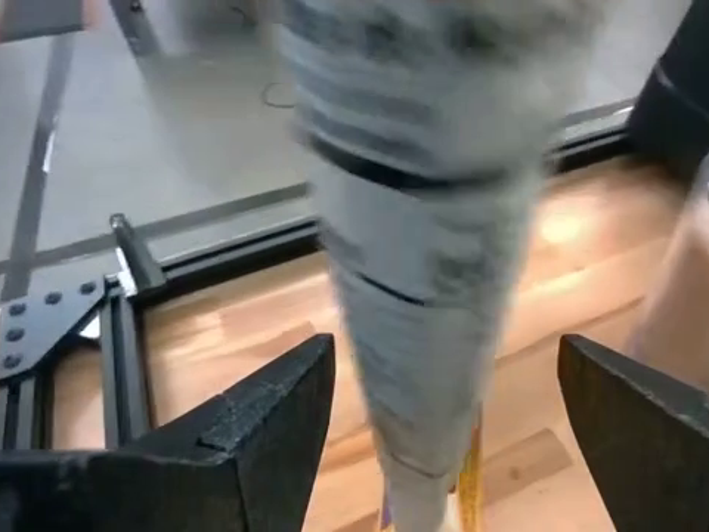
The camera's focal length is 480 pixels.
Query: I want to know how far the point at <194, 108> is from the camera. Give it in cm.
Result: about 212.4 cm
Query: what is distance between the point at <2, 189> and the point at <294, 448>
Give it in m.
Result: about 2.166 m
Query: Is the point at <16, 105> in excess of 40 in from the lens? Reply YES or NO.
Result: YES
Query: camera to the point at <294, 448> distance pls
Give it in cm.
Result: about 8.0 cm
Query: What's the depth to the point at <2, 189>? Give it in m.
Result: about 1.834 m
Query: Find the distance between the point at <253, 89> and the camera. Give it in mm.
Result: about 2190 mm
